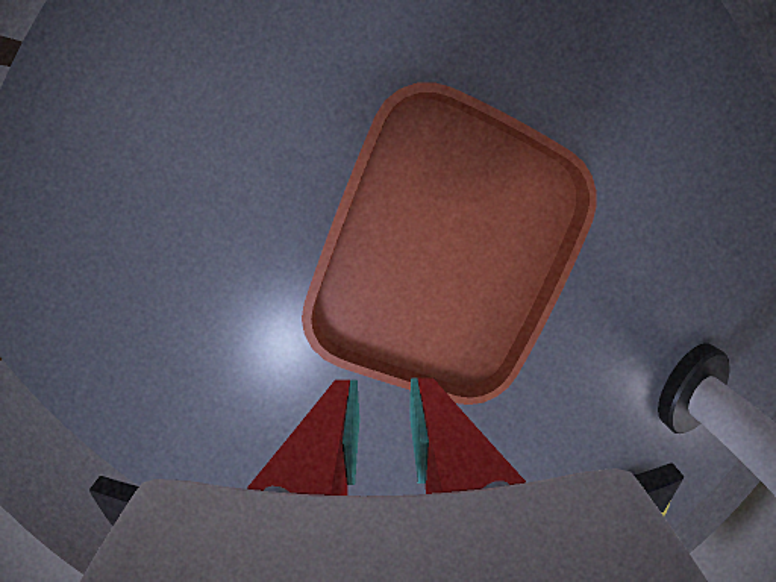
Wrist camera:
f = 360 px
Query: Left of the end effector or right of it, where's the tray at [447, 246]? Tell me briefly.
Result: Confirmed: right.
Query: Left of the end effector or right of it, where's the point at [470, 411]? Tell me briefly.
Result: Confirmed: right.
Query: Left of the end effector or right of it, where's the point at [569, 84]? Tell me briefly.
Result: Confirmed: right.
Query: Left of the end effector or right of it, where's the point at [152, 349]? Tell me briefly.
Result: Confirmed: left.
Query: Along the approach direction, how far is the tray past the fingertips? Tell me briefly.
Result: I'd say 11.1 cm.
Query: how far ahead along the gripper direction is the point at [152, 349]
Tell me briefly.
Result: It's 10.9 cm.
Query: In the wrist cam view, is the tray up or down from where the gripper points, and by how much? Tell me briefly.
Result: A correction of 2.6 cm up.
